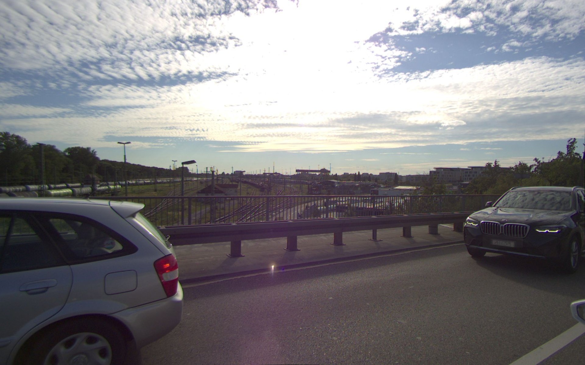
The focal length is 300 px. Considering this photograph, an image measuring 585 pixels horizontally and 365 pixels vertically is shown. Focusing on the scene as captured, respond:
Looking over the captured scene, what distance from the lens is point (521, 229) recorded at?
5.70 meters

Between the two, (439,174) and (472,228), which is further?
(439,174)

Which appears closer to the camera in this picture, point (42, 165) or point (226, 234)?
point (226, 234)

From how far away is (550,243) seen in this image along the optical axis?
557 centimetres

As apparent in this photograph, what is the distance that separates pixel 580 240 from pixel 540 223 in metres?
1.38

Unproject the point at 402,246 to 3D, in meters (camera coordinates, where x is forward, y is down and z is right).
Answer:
(7.54, 1.49, 2.70)

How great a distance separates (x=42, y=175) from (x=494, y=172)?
7456cm

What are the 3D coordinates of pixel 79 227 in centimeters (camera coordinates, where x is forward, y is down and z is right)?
(278, 38, -199)

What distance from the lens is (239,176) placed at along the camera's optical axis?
47.4m

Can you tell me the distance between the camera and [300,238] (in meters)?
7.69

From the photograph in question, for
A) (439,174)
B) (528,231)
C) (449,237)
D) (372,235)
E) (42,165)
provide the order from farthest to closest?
1. (42,165)
2. (439,174)
3. (449,237)
4. (372,235)
5. (528,231)

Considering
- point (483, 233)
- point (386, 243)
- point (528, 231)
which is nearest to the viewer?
point (528, 231)

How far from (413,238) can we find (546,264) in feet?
9.51

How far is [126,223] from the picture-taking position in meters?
2.44

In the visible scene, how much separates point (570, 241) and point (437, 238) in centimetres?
309

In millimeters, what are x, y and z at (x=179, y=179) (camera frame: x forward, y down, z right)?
(17674, -264, -6795)

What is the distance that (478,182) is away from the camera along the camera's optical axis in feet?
173

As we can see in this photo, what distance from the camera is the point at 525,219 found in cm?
569

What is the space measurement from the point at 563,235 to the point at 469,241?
1.56m

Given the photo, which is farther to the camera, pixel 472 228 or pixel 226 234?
pixel 472 228

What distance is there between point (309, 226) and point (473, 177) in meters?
56.1

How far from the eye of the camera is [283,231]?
6.24 m

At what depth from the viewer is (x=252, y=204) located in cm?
914
